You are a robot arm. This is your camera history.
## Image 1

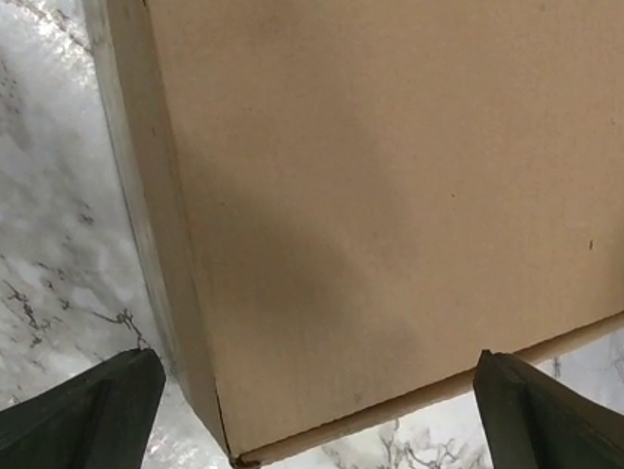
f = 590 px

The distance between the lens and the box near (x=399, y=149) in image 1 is 16.7 cm.
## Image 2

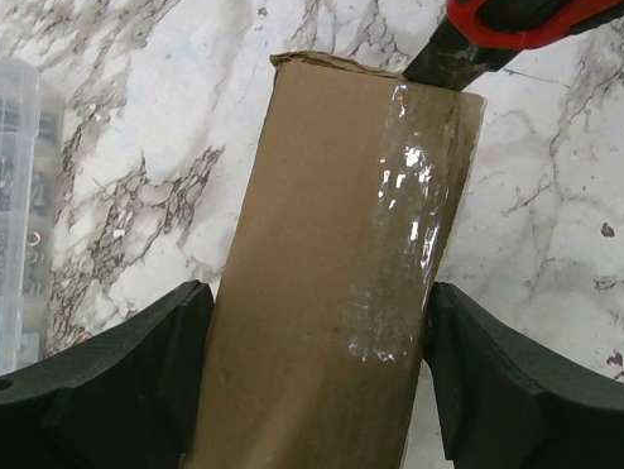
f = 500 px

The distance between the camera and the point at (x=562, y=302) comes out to 29.7 cm.
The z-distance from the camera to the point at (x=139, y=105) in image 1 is 16.0 cm.
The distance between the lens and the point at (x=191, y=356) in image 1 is 18.2 cm.
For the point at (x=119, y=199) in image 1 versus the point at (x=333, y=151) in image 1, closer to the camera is the point at (x=333, y=151) in image 1.
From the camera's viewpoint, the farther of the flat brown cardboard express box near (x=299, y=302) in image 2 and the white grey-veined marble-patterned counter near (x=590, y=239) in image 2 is the white grey-veined marble-patterned counter.
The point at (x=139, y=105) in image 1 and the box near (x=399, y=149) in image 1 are 7.1 cm apart.
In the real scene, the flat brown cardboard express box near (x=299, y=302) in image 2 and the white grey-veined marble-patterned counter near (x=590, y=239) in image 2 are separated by 24.4 cm, point to point.
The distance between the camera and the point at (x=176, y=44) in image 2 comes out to 36.0 cm.
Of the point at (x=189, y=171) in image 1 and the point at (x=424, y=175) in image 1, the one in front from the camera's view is the point at (x=189, y=171) in image 1.
